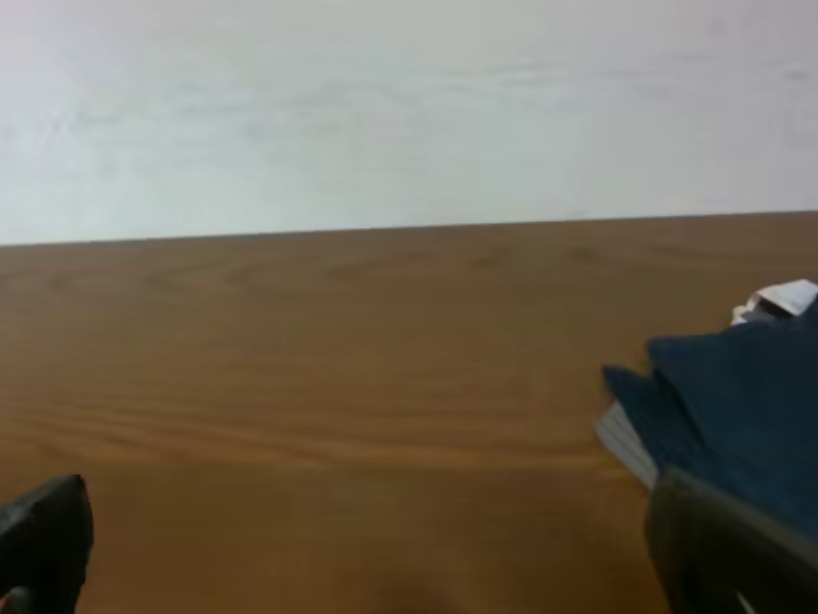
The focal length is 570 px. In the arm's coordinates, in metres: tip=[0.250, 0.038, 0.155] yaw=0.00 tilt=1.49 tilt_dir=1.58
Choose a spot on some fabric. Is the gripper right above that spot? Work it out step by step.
Fabric: at (778, 407)
Where the gripper would land: below the image
Offset right in the image: about 0.198 m
Offset up in the image: about 0.164 m
Image right, in the arm's axes = (cos(yaw), sin(yaw)) = (cos(0.00), sin(0.00)) = (1.000, 0.000)
Image up, in the arm's axes = (-sin(yaw), cos(yaw)) = (0.000, 1.000)
Move = offset right * image right + offset up * image up = 0.198 * (1.000, 0.000) + 0.164 * (0.000, 1.000) = (0.198, 0.164) m
Target = tip + move = (0.250, 0.038) + (0.198, 0.164) = (0.448, 0.202) m
Distance to move = sqrt(0.198^2 + 0.164^2) = 0.257 m
Lined up (within 0.02 m)? 0.257 >= 0.02, so no
